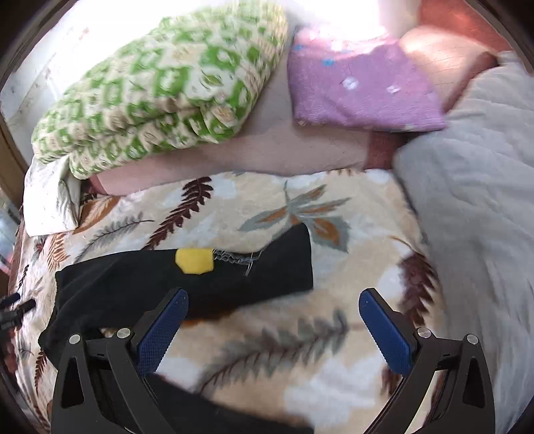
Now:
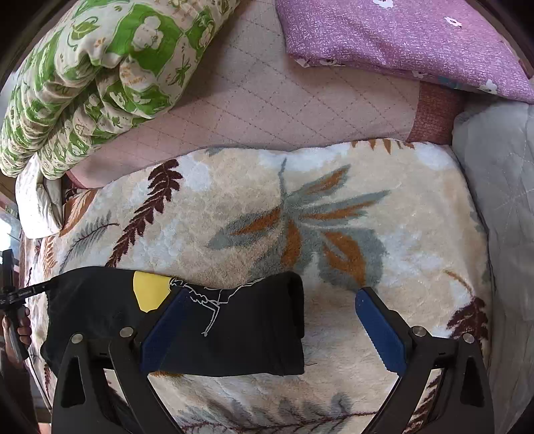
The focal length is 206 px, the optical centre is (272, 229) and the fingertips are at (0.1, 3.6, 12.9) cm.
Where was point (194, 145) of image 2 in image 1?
[222, 169]
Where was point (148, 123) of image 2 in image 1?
[199, 147]
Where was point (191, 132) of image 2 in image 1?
[223, 159]
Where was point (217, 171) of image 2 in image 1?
[241, 185]
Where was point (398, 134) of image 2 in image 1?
[355, 165]
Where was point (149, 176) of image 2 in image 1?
[183, 187]
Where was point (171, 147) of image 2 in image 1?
[205, 167]
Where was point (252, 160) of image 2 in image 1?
[265, 180]
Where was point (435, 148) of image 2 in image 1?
[380, 171]
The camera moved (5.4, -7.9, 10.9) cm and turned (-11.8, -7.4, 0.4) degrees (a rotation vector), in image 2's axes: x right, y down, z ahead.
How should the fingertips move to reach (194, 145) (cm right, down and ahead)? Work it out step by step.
Match in image 1: (222, 169)
Lens distortion: too large to triangulate
Depth by eye ~ 23.4 cm
Right of the camera ~ -10.0 cm
Down from the camera ~ -10.8 cm
Offset = (right, down, depth) - fingertips = (-10.0, -10.8, 23.4) - (0.1, 3.6, 12.9) = (-10.1, -14.4, 10.5) cm
Is that point where the fingertips would close? no
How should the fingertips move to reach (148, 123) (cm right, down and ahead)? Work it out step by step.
Match in image 1: (199, 147)
Lens distortion: too large to triangulate
Depth by eye ~ 19.8 cm
Right of the camera ~ -15.6 cm
Down from the camera ~ -13.3 cm
Offset = (right, down, depth) - fingertips = (-15.6, -13.3, 19.8) - (0.1, 3.6, 12.9) = (-15.7, -16.9, 6.9) cm
Is that point where the fingertips would close? no
